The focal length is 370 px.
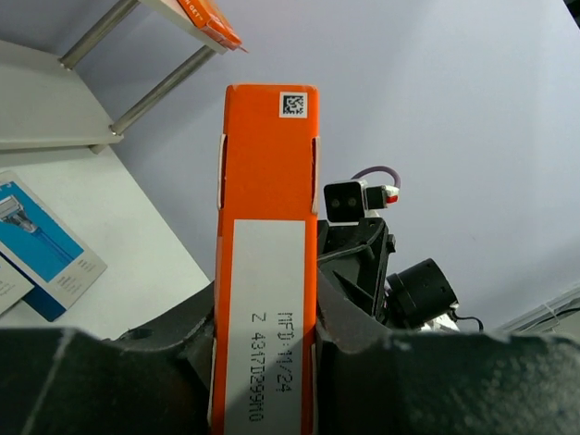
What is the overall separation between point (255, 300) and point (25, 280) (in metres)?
0.466

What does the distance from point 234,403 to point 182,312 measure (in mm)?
25

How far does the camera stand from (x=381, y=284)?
309 mm

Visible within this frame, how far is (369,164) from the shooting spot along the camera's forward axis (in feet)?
2.684

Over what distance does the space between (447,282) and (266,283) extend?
0.319 metres

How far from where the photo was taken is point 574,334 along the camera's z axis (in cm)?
74.9

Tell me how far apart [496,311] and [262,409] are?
935mm

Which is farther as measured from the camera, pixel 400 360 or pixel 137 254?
pixel 137 254

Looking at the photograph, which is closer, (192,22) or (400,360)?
(400,360)

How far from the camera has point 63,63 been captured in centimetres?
71.7

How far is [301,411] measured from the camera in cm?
7.9

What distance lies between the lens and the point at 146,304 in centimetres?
63.0

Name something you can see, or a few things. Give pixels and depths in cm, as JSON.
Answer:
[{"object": "blue pack", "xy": [45, 244], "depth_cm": 48.2}, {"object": "orange pack", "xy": [267, 228], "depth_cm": 8.4}]

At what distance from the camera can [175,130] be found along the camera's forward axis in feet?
2.825

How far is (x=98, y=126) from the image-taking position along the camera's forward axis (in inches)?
27.64

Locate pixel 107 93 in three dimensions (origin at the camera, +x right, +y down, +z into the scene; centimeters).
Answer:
(-43.4, -29.4, 86.1)

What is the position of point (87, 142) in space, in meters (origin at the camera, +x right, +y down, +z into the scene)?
(-0.369, -0.135, 0.657)

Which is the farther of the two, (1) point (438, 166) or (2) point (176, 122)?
(2) point (176, 122)
